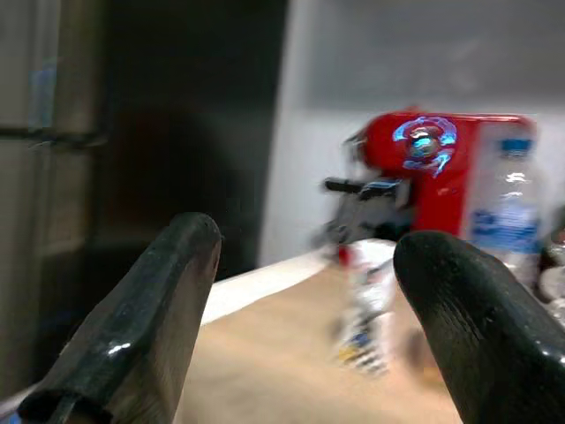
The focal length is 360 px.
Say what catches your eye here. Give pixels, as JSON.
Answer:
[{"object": "water bottle", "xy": [499, 212]}]

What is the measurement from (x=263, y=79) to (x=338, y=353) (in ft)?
2.151

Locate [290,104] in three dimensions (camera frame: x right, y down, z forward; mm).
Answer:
(19, -256, 891)

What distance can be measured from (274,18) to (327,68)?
0.167m

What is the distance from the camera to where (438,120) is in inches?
21.71

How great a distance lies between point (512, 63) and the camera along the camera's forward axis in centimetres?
79.4

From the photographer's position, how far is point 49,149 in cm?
42.5

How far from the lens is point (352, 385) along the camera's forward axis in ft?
0.877

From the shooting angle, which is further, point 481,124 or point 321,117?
point 321,117

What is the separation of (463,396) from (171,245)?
0.211 ft

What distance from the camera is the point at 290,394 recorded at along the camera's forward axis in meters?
0.280

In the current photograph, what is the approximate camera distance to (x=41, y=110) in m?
0.422

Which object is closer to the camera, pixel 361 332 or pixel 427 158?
pixel 361 332

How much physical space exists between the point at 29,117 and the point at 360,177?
537mm

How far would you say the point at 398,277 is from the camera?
0.100 meters

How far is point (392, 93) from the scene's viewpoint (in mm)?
827

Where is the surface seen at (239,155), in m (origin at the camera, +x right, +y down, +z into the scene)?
(-0.094, -0.111, 0.769)

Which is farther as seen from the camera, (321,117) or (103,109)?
(321,117)
